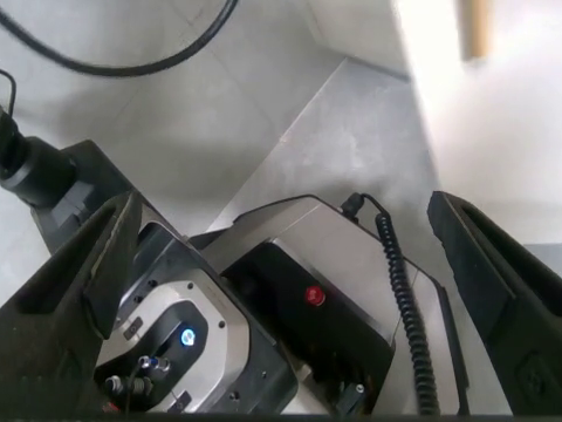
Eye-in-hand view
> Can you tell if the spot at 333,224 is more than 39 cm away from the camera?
Yes.
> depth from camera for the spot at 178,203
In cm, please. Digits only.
95.8
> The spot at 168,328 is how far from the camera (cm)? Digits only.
41.4
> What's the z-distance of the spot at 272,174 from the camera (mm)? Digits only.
1022
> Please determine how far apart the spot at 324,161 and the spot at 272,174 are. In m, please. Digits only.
0.154
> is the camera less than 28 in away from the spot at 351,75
No.
